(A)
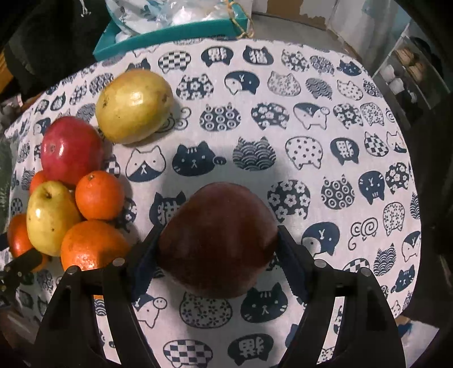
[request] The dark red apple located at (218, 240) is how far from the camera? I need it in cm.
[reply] 7.2
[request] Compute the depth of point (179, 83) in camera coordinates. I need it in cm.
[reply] 17.3
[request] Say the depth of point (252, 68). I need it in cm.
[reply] 17.2
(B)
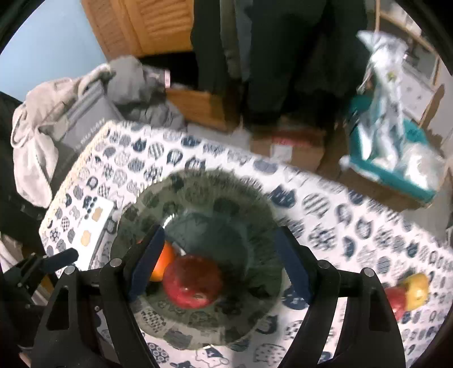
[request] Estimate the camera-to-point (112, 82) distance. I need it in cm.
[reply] 50.6
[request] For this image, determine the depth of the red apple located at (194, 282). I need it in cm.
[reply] 16.1
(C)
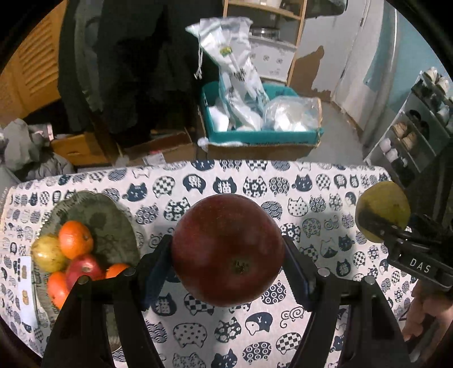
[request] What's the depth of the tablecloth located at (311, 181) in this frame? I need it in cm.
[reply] 31.2
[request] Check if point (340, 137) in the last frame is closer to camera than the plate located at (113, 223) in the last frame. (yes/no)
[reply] No.
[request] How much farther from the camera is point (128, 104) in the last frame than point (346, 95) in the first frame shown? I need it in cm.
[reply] 21.4
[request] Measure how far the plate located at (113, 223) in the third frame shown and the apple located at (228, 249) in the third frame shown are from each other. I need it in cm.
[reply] 24.4
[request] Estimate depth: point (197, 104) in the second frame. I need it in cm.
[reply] 72.8
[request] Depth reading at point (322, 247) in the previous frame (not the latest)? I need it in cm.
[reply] 19.1
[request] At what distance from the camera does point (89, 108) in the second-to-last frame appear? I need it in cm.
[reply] 36.0
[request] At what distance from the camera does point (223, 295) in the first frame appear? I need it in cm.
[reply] 7.6
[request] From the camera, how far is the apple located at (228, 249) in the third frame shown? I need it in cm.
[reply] 7.6
